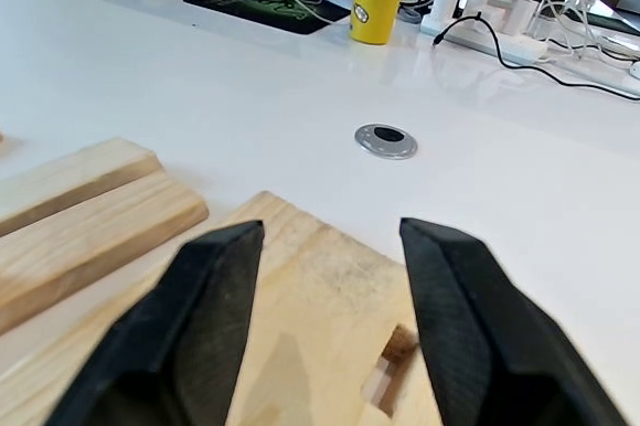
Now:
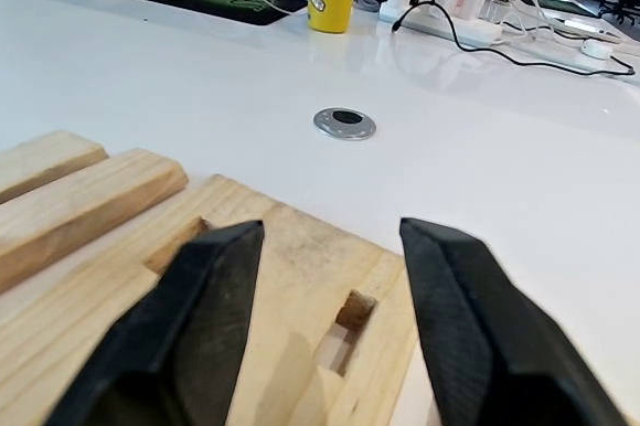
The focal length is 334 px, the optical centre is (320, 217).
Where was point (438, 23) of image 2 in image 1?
[482, 38]
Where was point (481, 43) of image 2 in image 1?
[525, 61]
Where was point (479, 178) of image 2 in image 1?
[524, 206]
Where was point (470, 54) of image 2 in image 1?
[513, 71]
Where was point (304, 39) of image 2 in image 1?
[344, 49]
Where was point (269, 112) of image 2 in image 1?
[311, 125]
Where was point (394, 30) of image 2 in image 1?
[435, 43]
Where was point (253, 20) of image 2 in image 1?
[296, 29]
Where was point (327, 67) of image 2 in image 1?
[368, 81]
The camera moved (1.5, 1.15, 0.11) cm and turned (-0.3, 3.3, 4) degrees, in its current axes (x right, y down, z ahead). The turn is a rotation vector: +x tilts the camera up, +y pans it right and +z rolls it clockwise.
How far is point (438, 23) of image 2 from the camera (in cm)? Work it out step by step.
In image 1: (482, 38)
Lens distortion: small
Without the rotation = (482, 38) rotated by (0.3, -3.3, -4) degrees = (447, 30)
Parallax in x = 447 - 438 = 9 px, too small to triangulate
Estimated depth: about 60.2 cm
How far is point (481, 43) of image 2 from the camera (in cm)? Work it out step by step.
In image 1: (525, 61)
Lens distortion: small
Without the rotation = (525, 61) rotated by (0.3, -3.3, -4) degrees = (489, 51)
Parallax in x = 489 - 481 = 8 px, too small to triangulate
Estimated depth: about 58.7 cm
